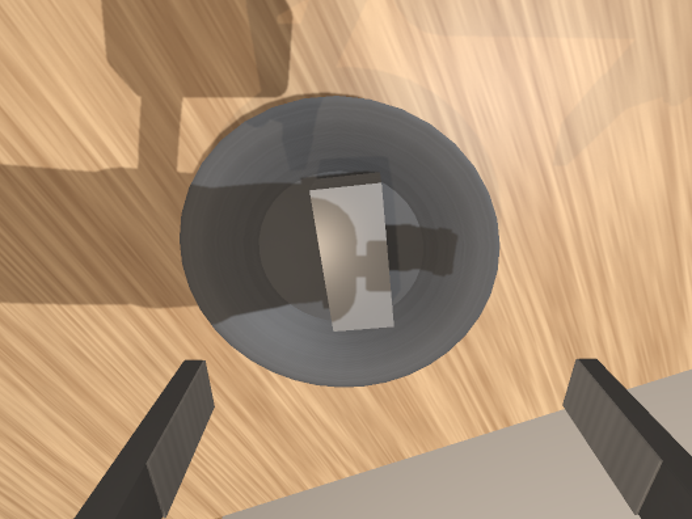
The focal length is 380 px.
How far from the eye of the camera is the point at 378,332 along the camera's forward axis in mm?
218

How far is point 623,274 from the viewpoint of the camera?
204 millimetres

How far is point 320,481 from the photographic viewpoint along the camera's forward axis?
0.951ft

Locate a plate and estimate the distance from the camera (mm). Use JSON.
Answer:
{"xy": [277, 250], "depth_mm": 204}

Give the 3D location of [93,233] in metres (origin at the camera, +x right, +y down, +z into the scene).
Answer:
(-0.136, -0.014, 0.210)

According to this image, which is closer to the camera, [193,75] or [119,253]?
[193,75]

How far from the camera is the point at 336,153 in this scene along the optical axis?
176mm

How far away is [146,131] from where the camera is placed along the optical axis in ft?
0.607

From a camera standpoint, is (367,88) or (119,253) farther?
(119,253)

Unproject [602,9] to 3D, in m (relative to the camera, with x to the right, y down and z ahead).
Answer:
(0.106, -0.103, 0.154)

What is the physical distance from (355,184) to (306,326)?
0.309ft

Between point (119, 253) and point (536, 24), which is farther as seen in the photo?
point (119, 253)

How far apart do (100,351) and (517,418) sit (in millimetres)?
275

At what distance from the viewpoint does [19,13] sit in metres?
0.167

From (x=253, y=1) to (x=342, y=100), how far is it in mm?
57

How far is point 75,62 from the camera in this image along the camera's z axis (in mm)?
174

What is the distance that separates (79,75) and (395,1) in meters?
0.144

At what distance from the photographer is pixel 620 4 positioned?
15.3cm

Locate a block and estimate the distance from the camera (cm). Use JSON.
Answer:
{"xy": [353, 250], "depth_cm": 17.7}
